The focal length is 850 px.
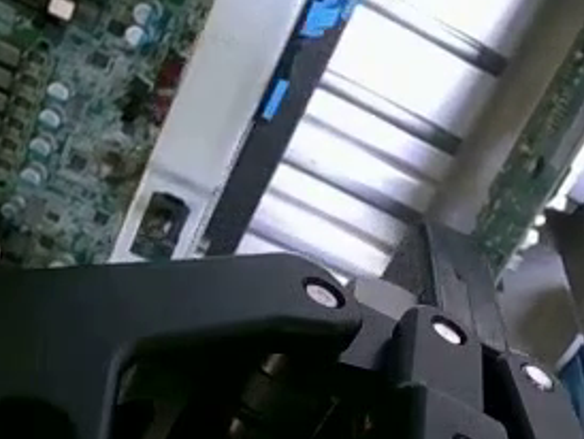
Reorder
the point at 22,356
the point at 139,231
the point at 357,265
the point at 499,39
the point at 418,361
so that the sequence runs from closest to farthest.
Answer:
1. the point at 22,356
2. the point at 418,361
3. the point at 139,231
4. the point at 499,39
5. the point at 357,265

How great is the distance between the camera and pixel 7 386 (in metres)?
0.074

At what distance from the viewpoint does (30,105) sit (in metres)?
0.362

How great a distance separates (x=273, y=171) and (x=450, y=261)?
0.727 feet

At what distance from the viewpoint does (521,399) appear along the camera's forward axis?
11.1cm

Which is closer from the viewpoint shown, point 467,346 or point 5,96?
point 467,346

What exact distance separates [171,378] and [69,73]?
0.920 ft

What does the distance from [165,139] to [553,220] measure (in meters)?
0.228

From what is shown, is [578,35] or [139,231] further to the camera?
[578,35]

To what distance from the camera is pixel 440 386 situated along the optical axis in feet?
0.330

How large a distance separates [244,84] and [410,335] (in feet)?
0.312

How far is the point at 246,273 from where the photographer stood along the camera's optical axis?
4.24 inches

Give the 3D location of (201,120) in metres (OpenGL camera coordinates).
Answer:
(-0.020, 0.022, -0.196)

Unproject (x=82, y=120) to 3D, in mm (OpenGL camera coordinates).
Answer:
(-84, 39, -363)

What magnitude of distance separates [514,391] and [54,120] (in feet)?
0.925

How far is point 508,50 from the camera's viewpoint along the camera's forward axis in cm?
34.8

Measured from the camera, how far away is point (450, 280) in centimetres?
14.2

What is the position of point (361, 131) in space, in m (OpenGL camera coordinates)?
(0.031, 0.038, -0.373)

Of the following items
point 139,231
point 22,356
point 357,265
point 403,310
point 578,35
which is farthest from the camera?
point 357,265

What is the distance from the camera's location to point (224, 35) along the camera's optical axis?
0.186m

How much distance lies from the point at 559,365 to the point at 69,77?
0.239 m

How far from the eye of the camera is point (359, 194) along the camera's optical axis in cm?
38.7

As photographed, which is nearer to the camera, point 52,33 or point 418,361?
point 418,361
